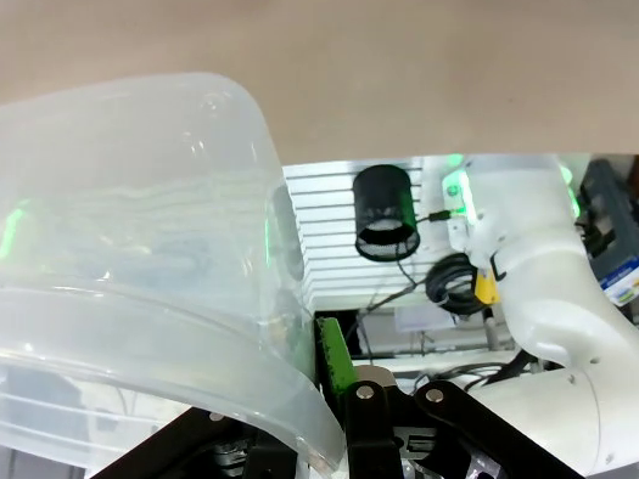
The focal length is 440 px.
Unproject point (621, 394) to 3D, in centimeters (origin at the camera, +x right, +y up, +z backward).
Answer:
(25.6, -13.0, -29.5)

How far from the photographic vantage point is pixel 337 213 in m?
0.634

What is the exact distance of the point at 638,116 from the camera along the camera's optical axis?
311 millimetres

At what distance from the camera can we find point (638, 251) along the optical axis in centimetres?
122.8

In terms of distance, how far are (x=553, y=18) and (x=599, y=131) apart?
0.127 m

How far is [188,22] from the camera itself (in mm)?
267

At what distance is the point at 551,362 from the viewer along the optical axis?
406 millimetres

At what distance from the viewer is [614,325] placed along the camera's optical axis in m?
0.344

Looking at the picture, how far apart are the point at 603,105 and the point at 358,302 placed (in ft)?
1.902

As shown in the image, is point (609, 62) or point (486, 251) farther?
point (486, 251)

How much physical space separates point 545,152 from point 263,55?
9.98 inches

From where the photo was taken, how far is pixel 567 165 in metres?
0.507

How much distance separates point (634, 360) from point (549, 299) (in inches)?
4.10

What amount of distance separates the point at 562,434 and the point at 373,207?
0.335 metres

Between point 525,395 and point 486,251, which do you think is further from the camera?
point 486,251

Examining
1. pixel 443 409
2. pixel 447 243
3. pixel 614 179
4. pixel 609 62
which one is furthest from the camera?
pixel 614 179

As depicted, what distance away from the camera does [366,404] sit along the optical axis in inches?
4.00

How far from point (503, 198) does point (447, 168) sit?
9.8 cm

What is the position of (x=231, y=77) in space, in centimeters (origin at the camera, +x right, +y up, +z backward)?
(-6.3, 11.9, -30.4)

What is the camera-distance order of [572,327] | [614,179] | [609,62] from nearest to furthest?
[609,62] < [572,327] < [614,179]

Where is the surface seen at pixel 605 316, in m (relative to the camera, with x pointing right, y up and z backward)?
(0.270, -0.072, -0.351)

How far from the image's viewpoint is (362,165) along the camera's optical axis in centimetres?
56.5

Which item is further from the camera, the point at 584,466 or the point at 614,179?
the point at 614,179
